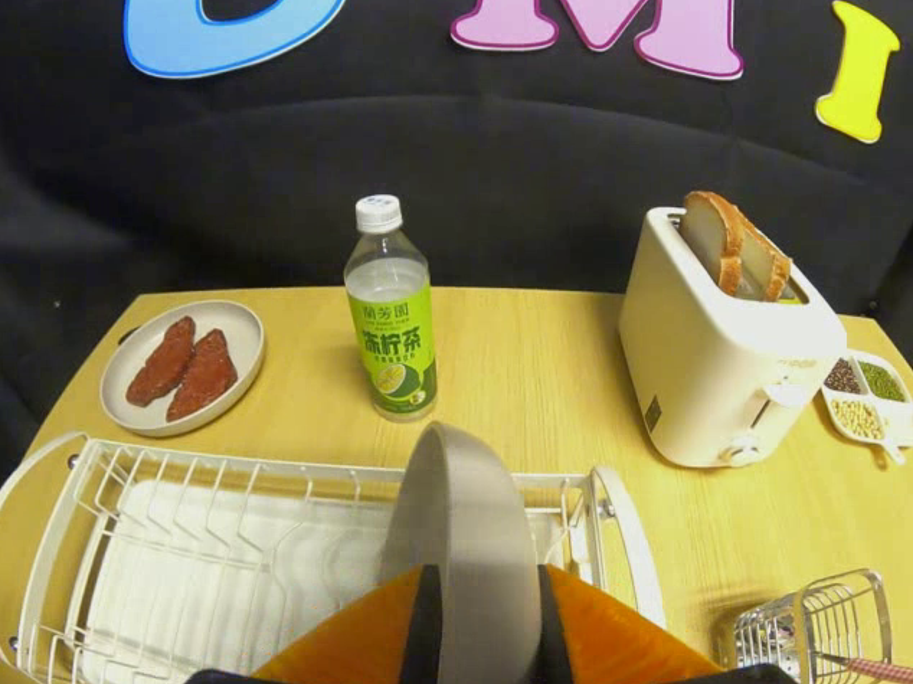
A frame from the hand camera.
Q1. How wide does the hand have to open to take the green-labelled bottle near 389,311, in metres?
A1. approx. 0.055 m

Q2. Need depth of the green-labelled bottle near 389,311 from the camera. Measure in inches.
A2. approx. 12.0 in

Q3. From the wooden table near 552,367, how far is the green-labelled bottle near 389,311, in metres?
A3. approx. 0.191 m

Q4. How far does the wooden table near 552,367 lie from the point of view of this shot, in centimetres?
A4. approx. 44.4 cm

